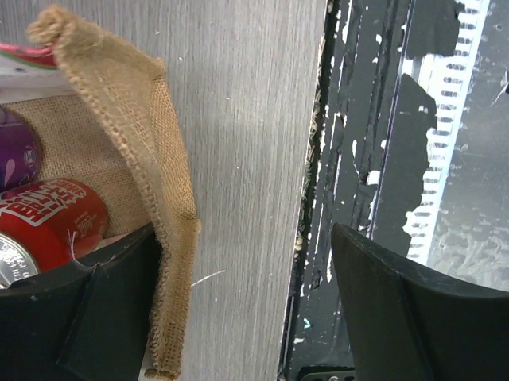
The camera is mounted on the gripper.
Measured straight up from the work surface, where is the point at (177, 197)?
~2.4 cm.
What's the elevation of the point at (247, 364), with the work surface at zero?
~0.0 cm.
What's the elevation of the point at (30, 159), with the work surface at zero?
~3.2 cm.
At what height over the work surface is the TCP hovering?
~11.4 cm.
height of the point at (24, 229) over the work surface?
~10.5 cm.
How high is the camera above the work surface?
~25.3 cm.
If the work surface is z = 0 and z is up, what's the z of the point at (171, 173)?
~2.2 cm.
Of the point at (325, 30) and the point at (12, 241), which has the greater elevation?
The point at (12, 241).
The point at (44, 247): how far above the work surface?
~10.7 cm.
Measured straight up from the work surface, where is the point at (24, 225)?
~10.2 cm.
